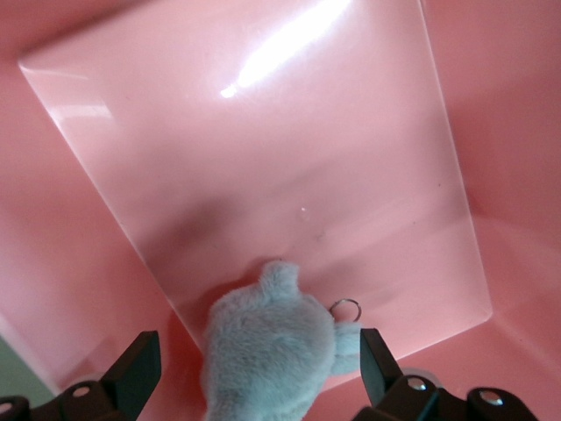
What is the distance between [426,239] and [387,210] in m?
0.04

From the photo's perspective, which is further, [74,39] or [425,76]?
[425,76]

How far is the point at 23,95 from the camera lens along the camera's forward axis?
181 millimetres

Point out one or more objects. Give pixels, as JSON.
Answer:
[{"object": "small metal ring", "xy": [345, 308]}]

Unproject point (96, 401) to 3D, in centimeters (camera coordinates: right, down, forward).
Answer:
(-5.5, 5.6, 9.9)

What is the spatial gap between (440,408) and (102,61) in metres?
0.21

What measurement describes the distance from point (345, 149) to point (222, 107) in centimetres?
7.9

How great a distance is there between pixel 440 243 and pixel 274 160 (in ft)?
0.43

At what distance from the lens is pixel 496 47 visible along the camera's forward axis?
0.15m

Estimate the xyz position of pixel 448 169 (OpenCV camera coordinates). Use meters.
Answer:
(0.108, -0.027, 0.220)

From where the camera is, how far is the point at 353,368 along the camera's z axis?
0.21 meters

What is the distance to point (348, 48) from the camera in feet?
0.63

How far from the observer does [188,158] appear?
20.2 centimetres

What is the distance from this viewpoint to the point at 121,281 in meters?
0.20

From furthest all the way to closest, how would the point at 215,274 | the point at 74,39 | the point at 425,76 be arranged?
the point at 215,274 > the point at 425,76 > the point at 74,39

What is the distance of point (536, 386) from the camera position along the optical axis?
21.5cm

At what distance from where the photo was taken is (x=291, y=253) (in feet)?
0.75
